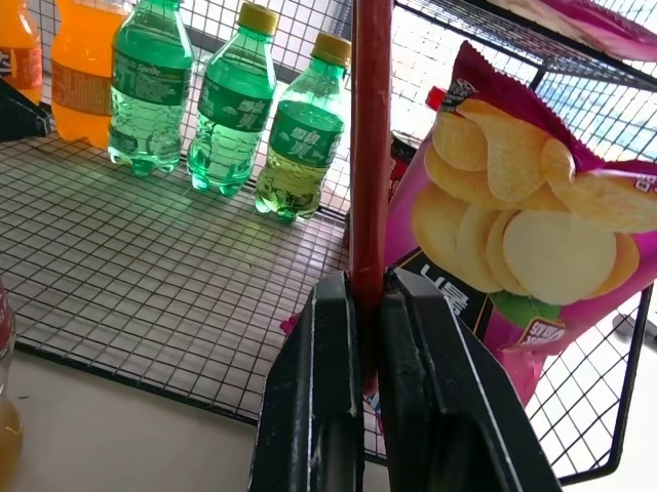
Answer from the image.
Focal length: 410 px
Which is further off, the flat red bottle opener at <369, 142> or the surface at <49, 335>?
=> surface at <49, 335>
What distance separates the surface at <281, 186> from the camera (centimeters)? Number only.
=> 35.9
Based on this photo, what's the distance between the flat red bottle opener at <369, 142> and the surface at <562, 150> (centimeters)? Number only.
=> 11.6
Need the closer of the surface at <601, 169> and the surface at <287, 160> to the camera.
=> surface at <601, 169>
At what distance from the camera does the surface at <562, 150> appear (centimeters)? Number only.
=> 15.6
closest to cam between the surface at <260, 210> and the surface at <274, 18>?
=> surface at <274, 18>
